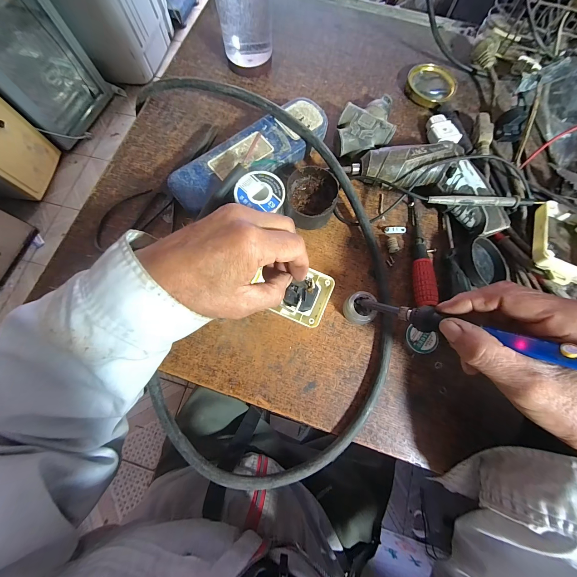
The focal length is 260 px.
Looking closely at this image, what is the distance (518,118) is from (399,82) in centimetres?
15.9

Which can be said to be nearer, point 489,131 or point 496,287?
point 496,287

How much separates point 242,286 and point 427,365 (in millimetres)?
218

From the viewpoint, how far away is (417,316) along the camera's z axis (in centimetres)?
22.1

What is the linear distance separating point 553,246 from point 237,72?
460 mm

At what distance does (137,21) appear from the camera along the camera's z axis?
1223 mm

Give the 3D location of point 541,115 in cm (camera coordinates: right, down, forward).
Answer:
(34.2, -23.3, 34.9)

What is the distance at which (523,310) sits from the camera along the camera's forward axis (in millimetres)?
173

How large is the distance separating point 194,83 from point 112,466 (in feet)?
1.421

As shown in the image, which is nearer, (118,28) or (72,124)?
(118,28)

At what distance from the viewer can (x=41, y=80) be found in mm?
1198

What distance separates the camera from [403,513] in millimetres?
925

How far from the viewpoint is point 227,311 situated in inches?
7.82

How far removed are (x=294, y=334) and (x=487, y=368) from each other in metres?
0.167

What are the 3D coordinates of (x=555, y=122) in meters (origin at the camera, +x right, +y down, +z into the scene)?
(0.351, -0.218, 0.339)

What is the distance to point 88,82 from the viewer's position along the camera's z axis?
1.244 meters

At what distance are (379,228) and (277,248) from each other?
0.588 ft

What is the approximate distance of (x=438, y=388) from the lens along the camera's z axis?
27.3 centimetres

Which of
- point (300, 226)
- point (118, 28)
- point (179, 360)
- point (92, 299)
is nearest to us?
point (92, 299)

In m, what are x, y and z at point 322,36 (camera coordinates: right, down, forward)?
(0.052, -0.380, 0.390)

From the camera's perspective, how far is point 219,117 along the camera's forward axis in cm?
34.9

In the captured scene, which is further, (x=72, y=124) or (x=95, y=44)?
(x=72, y=124)

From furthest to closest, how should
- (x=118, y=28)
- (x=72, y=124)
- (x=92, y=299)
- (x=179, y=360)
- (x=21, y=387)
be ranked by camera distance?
1. (x=72, y=124)
2. (x=118, y=28)
3. (x=179, y=360)
4. (x=21, y=387)
5. (x=92, y=299)
